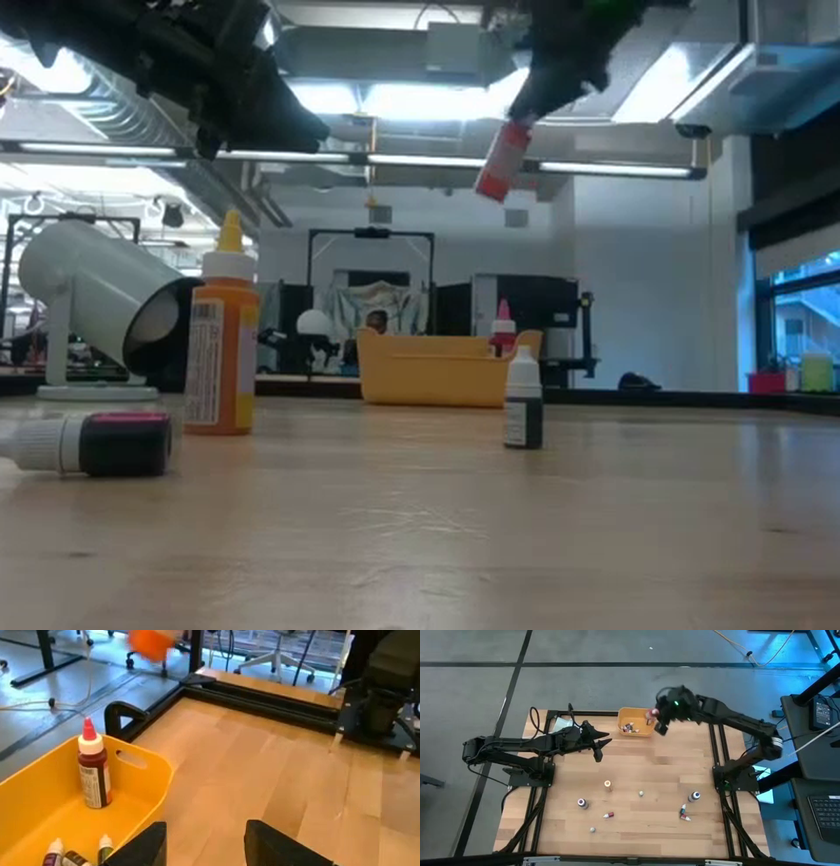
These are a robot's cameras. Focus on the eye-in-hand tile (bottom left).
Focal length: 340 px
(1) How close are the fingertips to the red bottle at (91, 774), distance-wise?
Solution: 31.8 cm
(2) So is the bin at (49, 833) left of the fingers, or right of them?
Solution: left
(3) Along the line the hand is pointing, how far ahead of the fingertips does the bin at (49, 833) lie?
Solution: 25.9 cm
